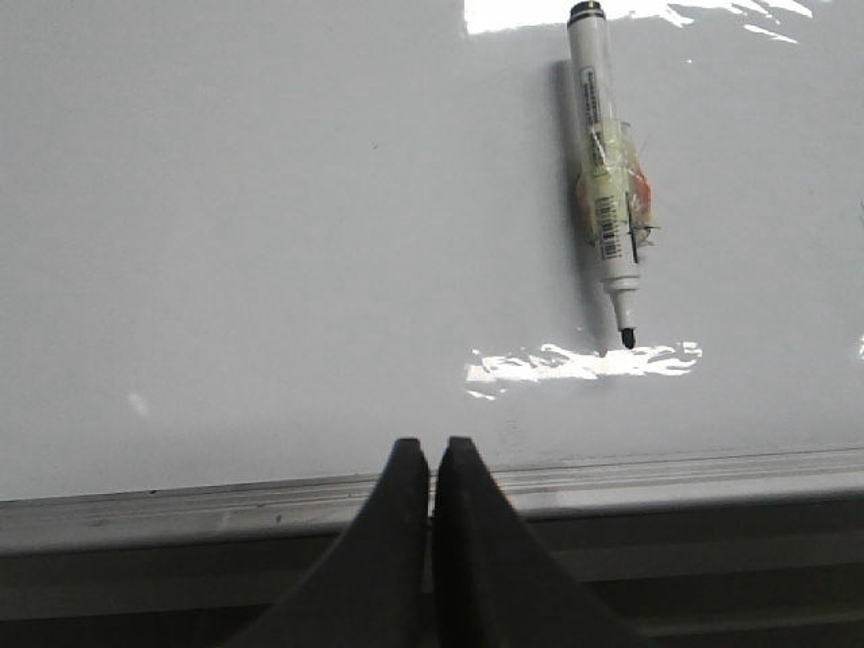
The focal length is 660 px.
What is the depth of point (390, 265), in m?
0.271
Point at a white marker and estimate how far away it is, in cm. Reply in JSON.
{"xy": [604, 169], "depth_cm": 25.3}
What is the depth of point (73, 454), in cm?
25.7
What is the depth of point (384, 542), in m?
0.080
